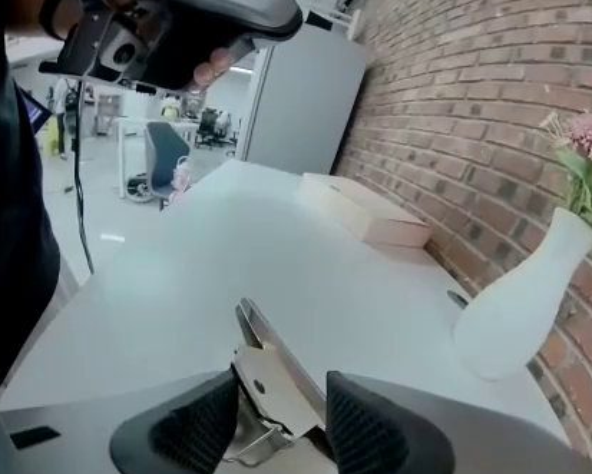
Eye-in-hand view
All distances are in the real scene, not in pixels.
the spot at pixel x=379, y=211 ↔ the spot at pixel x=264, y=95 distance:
1.01 meters.
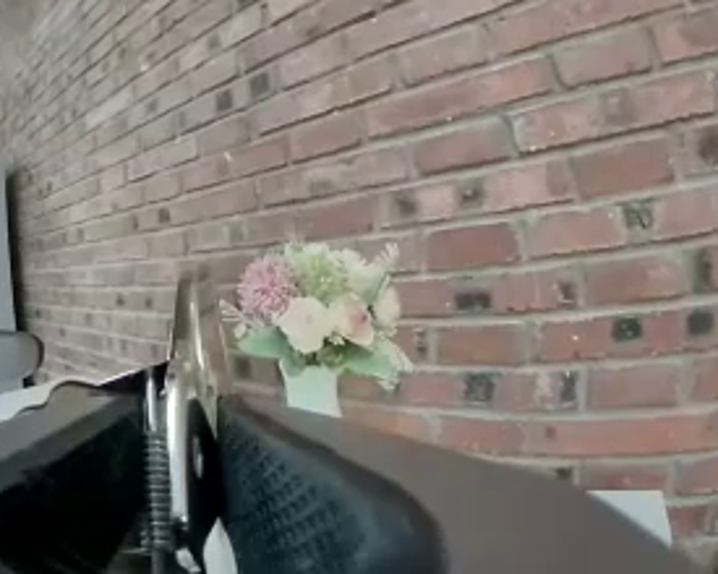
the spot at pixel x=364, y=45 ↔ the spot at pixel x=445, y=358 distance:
0.44 meters.
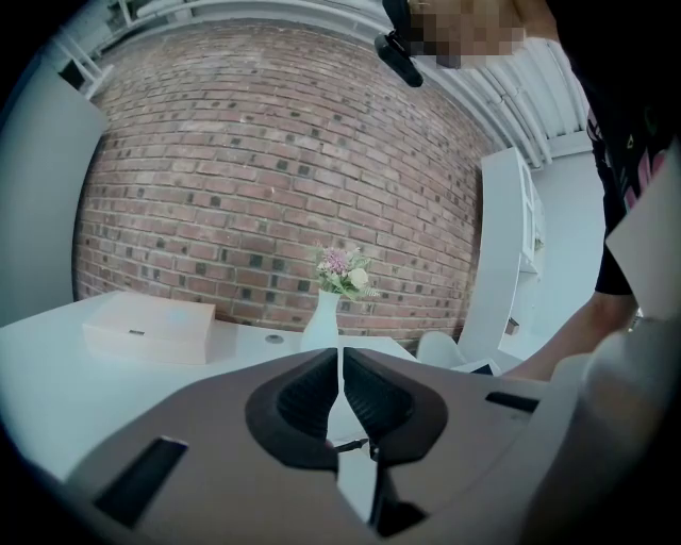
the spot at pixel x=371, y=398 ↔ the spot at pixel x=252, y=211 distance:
0.60 meters.
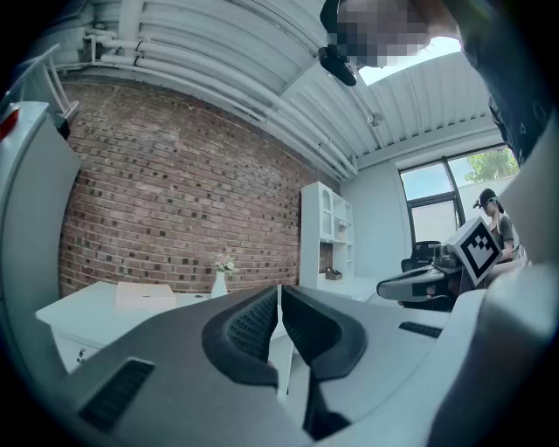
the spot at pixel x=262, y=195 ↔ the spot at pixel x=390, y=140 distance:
2.57 meters.
